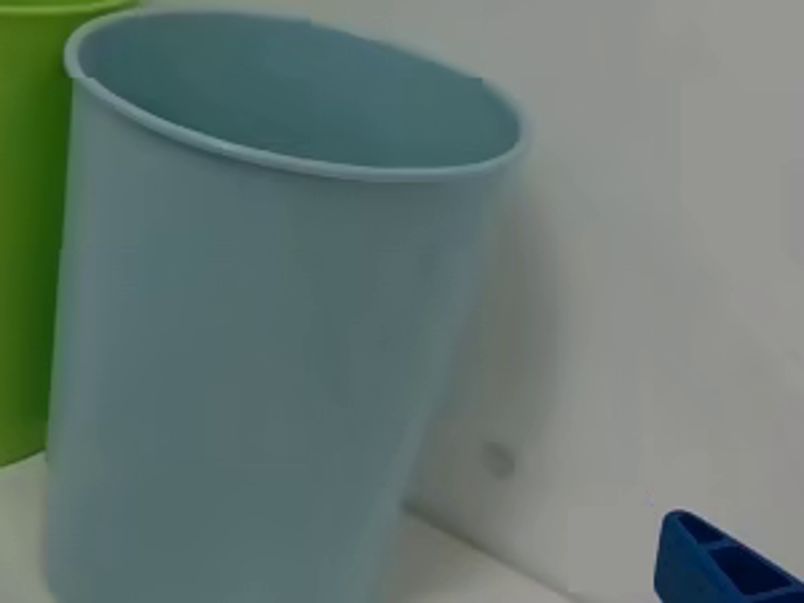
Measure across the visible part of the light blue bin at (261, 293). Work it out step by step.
True span ≈ 13.9 cm
Edge pixels: (57, 339), (445, 357)
Apparent span = √((445 − 57)² + (357 − 339)²) = 388 px
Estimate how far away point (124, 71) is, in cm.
40.8
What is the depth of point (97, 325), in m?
0.36
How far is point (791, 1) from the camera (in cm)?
37.2
